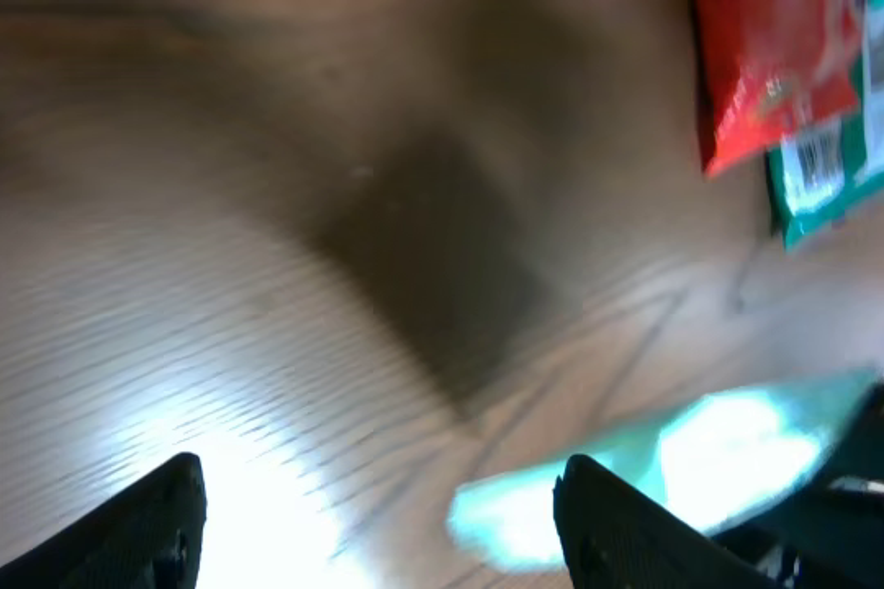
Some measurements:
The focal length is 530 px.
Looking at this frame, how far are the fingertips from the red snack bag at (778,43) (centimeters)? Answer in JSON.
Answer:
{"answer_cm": 30.8}
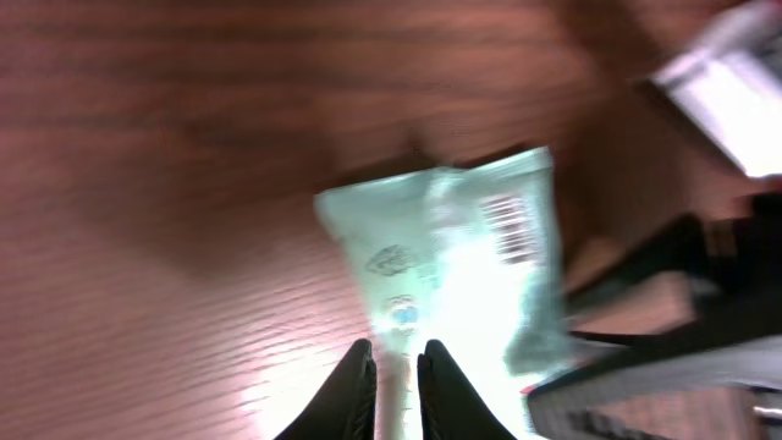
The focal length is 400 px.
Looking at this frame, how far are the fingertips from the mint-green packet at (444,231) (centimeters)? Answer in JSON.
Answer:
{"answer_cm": 6.0}
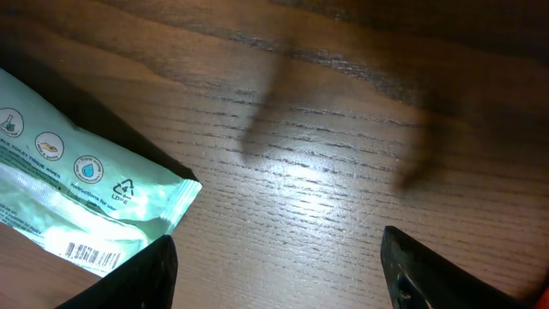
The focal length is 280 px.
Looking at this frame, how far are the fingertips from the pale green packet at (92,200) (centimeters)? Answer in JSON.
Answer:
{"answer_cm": 8.7}
